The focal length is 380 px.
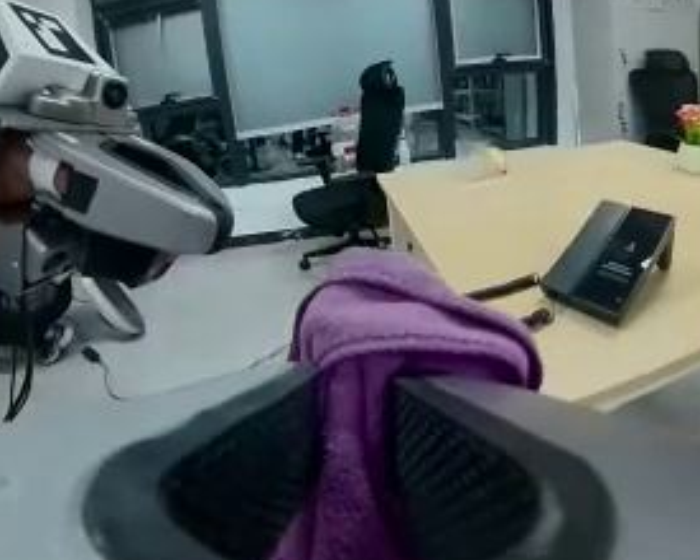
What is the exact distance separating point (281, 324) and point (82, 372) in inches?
36.05

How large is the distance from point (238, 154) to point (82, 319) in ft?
4.775

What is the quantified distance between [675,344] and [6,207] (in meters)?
0.584

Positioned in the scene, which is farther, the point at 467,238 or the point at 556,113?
the point at 556,113

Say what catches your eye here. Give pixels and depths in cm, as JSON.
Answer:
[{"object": "purple cloth", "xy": [398, 319], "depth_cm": 10.2}]

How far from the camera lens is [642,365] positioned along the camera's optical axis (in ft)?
1.160

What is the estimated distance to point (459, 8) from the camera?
7.326 feet

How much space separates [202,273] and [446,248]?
6.429 feet

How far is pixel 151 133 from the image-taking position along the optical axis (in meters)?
2.470

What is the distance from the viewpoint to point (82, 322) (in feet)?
6.289

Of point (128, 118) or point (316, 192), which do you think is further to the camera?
point (316, 192)

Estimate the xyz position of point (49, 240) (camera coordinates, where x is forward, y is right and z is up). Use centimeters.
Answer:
(17.9, -16.1, 1.4)

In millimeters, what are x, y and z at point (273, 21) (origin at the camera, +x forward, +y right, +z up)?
(2194, -533, 1708)

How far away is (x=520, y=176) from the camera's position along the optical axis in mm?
973

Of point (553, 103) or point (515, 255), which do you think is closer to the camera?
point (515, 255)

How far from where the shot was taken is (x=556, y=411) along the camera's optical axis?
82 millimetres

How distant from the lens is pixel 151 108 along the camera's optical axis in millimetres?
2371

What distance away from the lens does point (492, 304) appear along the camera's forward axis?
0.498 meters
